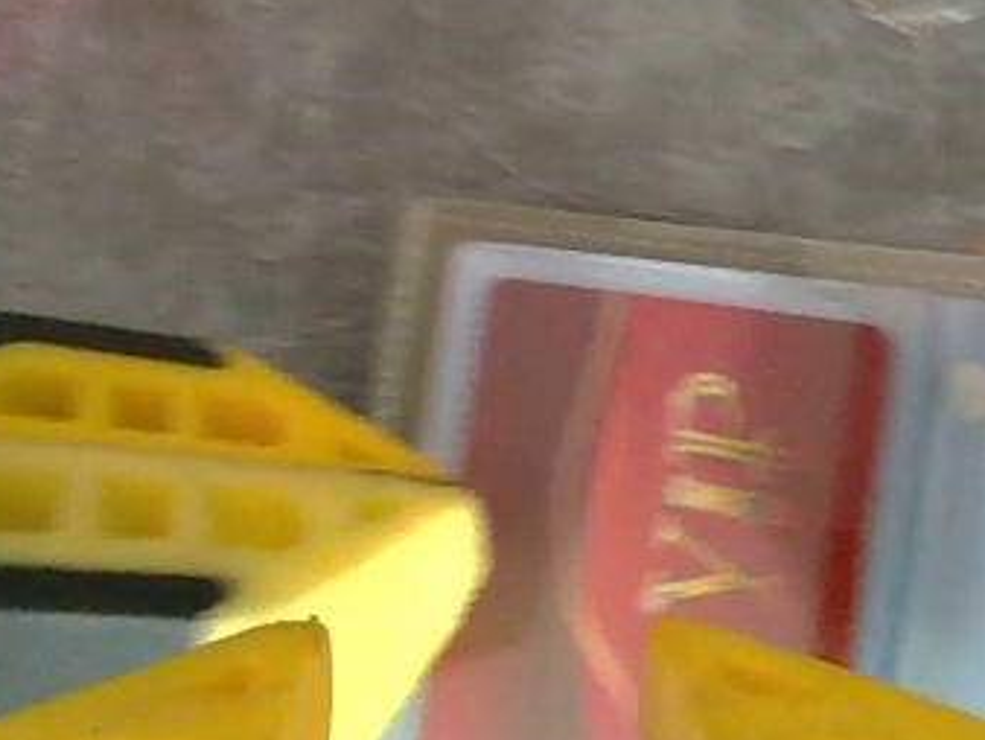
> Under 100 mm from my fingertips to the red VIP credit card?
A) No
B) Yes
B
